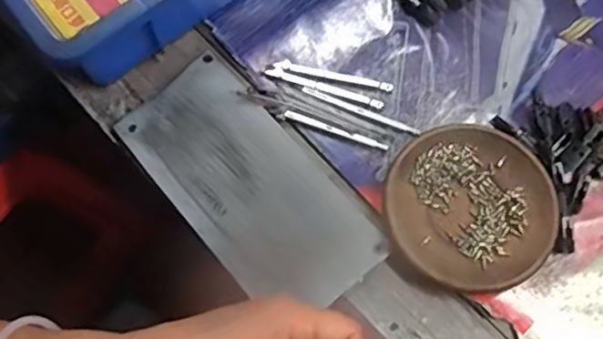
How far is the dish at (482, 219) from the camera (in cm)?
41.7
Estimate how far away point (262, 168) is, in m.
0.42
